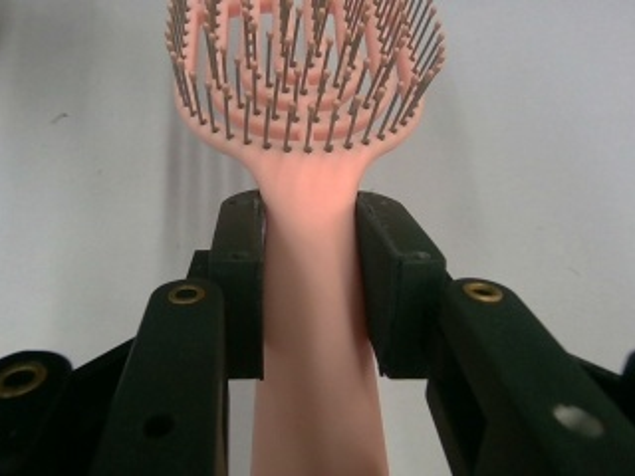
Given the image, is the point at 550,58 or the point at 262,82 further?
the point at 550,58

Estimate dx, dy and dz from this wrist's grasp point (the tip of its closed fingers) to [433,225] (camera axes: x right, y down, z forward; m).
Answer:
(0.052, -0.012, 0.083)

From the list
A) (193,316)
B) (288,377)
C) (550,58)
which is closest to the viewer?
(193,316)

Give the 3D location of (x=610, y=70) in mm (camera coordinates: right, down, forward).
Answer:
(153, -89, 242)

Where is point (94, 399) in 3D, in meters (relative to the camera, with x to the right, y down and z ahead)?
(-0.035, 0.025, 0.064)

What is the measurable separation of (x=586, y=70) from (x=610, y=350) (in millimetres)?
147

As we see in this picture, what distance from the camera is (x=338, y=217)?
10.2cm

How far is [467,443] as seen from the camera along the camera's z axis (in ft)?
0.23

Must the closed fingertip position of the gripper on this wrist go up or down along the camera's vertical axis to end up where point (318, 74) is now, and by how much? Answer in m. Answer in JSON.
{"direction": "up", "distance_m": 0.045}

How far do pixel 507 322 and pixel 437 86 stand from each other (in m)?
0.18

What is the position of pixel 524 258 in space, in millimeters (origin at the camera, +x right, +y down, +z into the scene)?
(89, 9, 194)

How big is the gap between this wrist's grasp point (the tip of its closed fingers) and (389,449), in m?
0.09

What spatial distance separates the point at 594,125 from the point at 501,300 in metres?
0.20

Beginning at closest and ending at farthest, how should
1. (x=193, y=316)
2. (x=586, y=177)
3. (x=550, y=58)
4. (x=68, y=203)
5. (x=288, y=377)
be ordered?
(x=193, y=316) → (x=288, y=377) → (x=68, y=203) → (x=586, y=177) → (x=550, y=58)

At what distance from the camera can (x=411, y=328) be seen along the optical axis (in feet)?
0.27

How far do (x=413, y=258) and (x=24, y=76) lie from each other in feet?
0.71

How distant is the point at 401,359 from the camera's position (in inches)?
3.37

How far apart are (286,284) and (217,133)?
0.130ft

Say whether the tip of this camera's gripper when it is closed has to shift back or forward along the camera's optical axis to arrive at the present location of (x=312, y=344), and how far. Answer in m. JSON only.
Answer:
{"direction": "back", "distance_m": 0.022}

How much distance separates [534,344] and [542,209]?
0.16 metres

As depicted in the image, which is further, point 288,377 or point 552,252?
point 552,252

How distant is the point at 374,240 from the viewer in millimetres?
92

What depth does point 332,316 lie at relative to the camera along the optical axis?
93mm

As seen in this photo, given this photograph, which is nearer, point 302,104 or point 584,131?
point 302,104

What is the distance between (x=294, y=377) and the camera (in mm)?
89

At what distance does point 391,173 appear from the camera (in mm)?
203

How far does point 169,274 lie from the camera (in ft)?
0.57
